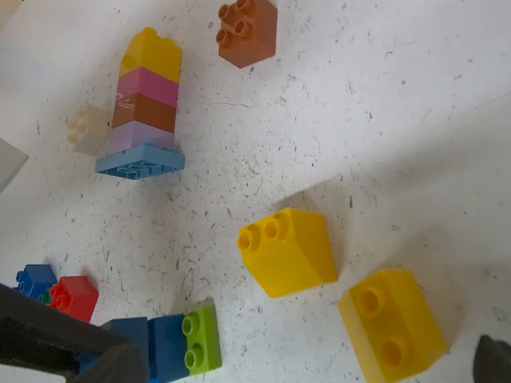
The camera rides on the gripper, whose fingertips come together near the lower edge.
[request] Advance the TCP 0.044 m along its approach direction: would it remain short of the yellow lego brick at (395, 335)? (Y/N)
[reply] N
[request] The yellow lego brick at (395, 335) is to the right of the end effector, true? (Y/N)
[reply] Y
